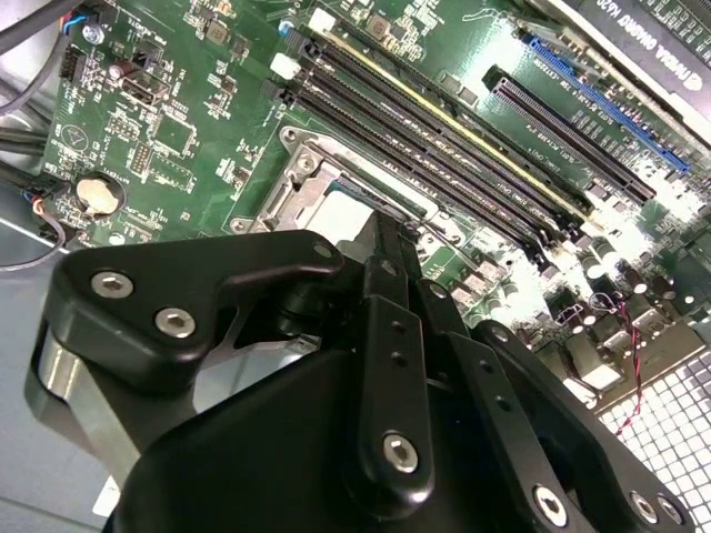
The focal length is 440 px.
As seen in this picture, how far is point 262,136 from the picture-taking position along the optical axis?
197 millimetres

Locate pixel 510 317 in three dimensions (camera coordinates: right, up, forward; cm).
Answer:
(8.8, -3.0, 24.7)

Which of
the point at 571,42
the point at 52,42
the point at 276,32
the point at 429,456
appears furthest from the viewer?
the point at 52,42

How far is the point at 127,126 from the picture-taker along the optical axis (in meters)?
0.199

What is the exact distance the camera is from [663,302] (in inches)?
8.96

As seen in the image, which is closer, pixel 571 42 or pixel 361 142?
pixel 571 42

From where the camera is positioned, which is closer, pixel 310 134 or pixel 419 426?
pixel 419 426

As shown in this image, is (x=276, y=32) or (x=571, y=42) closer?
(x=571, y=42)

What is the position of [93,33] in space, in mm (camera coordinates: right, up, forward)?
(-105, 93, 176)

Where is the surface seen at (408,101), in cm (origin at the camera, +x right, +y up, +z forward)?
(2.2, 6.7, 18.1)

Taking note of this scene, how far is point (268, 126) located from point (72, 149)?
9.7 centimetres

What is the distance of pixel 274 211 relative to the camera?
21.1 centimetres

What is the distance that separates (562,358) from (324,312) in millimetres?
186

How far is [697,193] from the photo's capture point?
0.650ft

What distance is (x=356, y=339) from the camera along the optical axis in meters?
0.091

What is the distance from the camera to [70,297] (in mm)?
66

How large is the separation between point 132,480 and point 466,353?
6.6cm

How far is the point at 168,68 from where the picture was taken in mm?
183

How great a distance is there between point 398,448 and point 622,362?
220mm

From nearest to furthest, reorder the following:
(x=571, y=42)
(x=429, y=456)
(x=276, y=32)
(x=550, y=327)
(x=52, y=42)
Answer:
(x=429, y=456) → (x=571, y=42) → (x=276, y=32) → (x=52, y=42) → (x=550, y=327)

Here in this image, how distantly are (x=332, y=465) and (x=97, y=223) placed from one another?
8.60 inches

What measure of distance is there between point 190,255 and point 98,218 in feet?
0.549

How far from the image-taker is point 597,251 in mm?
217
